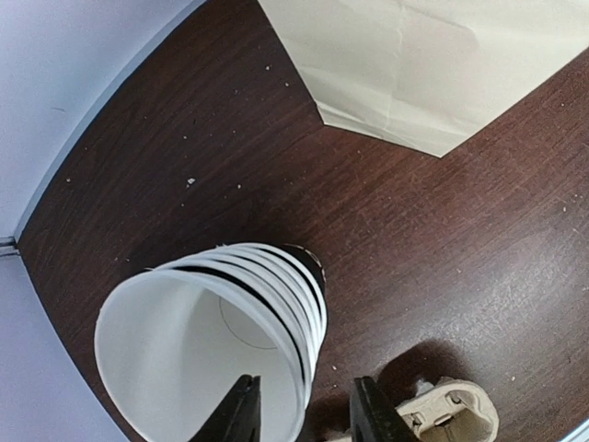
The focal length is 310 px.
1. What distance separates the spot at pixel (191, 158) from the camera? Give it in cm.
Roughly 30.1 centimeters.
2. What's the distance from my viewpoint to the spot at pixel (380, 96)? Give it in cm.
Roughly 15.8 centimeters.
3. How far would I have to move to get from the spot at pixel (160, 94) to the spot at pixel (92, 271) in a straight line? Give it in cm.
Roughly 24.1 centimeters.
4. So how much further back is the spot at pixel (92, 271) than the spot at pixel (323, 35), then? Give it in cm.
Roughly 23.5 centimeters.
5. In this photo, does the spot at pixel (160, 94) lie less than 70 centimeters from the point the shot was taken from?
Yes.
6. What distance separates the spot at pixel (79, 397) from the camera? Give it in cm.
Roughly 36.6 centimeters.
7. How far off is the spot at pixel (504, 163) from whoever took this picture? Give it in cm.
Roughly 24.3 centimeters.
